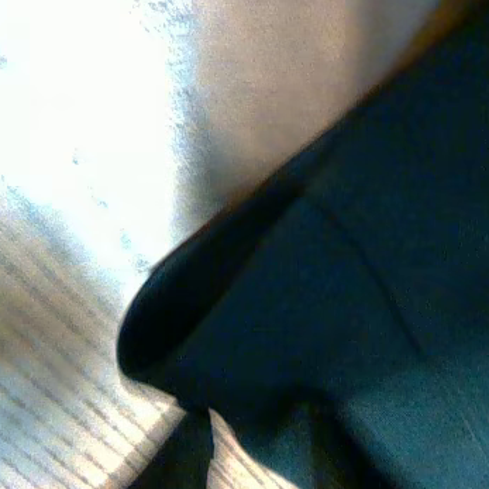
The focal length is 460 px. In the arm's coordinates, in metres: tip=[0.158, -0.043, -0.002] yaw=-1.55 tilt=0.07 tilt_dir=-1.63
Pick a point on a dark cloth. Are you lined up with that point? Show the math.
Dark cloth: pixel (447, 283)
Going straight down, the gripper lands at: (253, 391)
Error right in the picture ≈ 0.039 m
Error up in the picture ≈ 0.026 m
Picture right, in the arm's axes = (cos(yaw), sin(yaw)) = (cos(-1.55), sin(-1.55)) = (0.021, -1.000)
Picture up, in the arm's axes = (-sin(yaw), cos(yaw)) = (1.000, 0.021)
Move = error right × picture right + error up × picture up = 0.039 × (0.021, -1.000) + 0.026 × (1.000, 0.021) = (0.027, -0.038) m
Goal = tip + move = (0.158, -0.043) + (0.027, -0.038) = (0.185, -0.081) m
Distance to move = √(0.027² + (-0.038)²) = 0.047 m
Lined up (within 0.02 m)? 0.047 ≥ 0.02, so no
